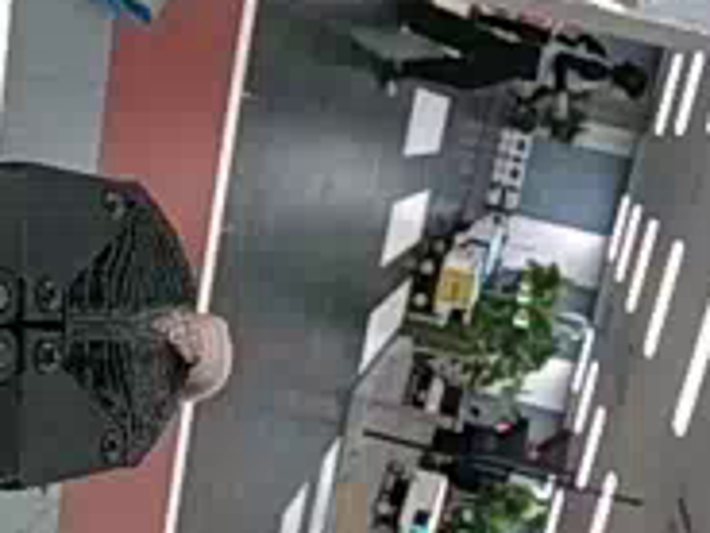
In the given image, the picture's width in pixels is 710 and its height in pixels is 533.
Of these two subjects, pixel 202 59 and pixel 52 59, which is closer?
pixel 52 59

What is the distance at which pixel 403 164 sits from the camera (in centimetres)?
685.5

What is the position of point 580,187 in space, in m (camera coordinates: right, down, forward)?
(2.399, -0.838, 8.687)

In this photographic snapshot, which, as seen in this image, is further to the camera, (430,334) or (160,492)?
(430,334)

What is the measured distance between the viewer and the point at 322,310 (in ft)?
17.631

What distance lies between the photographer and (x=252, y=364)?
4.197 meters

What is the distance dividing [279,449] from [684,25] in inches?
156.62

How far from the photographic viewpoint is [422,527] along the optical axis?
9.170 m

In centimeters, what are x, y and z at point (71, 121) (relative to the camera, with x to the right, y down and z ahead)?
(-69.5, -35.7, 223.6)

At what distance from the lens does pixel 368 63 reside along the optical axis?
505.2 cm

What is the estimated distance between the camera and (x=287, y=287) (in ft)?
14.757

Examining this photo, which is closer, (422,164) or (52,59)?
(52,59)

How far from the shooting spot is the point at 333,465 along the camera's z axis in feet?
22.281

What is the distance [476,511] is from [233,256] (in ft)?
22.542

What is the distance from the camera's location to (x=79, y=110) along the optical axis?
7.377 feet

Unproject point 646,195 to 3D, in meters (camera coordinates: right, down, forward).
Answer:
(2.991, -0.737, 8.312)

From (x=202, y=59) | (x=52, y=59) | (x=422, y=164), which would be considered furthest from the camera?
(x=422, y=164)

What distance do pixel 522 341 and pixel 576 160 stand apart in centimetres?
199.4

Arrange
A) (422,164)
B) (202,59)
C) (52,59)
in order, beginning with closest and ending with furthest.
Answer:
(52,59) < (202,59) < (422,164)

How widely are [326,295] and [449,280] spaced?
3566 mm

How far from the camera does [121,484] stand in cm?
302.2

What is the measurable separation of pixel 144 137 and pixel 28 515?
1133mm

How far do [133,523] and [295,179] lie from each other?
177.6 cm
